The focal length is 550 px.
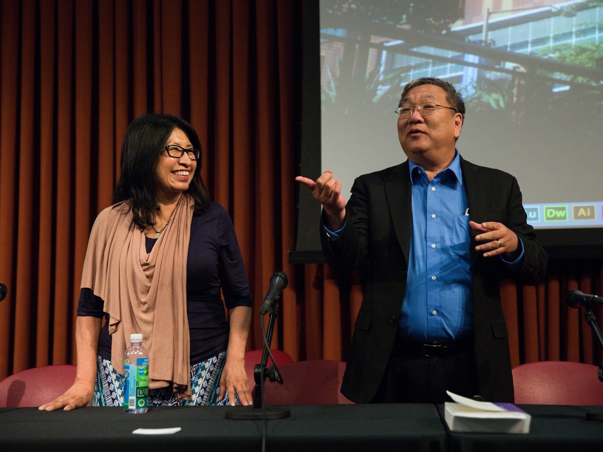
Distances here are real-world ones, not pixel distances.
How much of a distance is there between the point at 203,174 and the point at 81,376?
1.75 meters

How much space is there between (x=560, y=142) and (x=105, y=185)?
2.61 m

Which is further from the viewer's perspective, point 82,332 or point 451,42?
point 451,42

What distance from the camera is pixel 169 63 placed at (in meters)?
3.33

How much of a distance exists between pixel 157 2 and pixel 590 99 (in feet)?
8.43

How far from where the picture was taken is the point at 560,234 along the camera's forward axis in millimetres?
2810

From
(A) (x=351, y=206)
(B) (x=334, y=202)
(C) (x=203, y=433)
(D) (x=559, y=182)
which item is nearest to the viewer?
(C) (x=203, y=433)

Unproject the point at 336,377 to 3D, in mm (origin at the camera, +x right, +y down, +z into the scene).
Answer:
(164, 703, 2535)

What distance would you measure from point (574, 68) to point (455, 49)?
62 centimetres

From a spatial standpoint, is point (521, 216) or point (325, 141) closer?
point (521, 216)

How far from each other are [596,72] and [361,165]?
1318mm

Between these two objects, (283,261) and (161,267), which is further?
(283,261)

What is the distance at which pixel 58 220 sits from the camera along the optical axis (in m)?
3.33

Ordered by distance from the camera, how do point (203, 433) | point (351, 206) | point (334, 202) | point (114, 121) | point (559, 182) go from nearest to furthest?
point (203, 433)
point (334, 202)
point (351, 206)
point (559, 182)
point (114, 121)

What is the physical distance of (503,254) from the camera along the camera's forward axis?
1.75m

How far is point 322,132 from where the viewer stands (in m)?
3.11

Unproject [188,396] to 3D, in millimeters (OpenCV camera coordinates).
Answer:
(-381, 576, 1844)

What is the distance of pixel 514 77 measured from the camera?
9.69ft

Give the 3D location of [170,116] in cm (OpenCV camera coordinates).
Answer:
(-52, -44, 217)

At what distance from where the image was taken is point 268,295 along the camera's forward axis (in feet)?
4.66

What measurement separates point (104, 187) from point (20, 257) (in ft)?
2.15

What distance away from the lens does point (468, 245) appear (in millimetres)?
1877

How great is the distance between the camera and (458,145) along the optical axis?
9.83 ft
